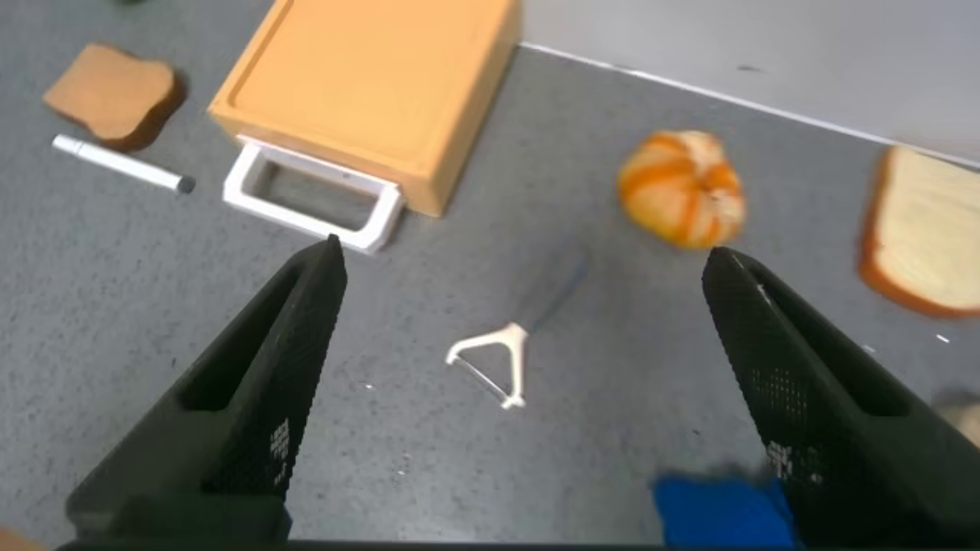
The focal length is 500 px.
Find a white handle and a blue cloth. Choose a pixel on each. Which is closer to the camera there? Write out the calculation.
White handle: at (365, 239), depth ≈ 39.4 cm
Blue cloth: at (720, 513), depth ≈ 32.1 cm
Depths: 32.1 < 39.4
Closer: blue cloth
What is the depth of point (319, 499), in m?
0.377
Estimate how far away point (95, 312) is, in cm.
43.2
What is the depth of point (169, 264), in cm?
44.3
